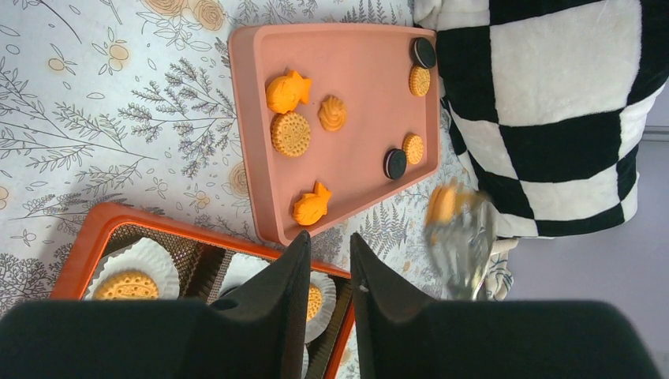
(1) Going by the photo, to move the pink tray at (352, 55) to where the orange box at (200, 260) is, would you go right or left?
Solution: Left
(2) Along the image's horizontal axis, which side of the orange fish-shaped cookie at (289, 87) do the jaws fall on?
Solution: Right
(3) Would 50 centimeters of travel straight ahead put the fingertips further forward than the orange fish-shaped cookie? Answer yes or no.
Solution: Yes
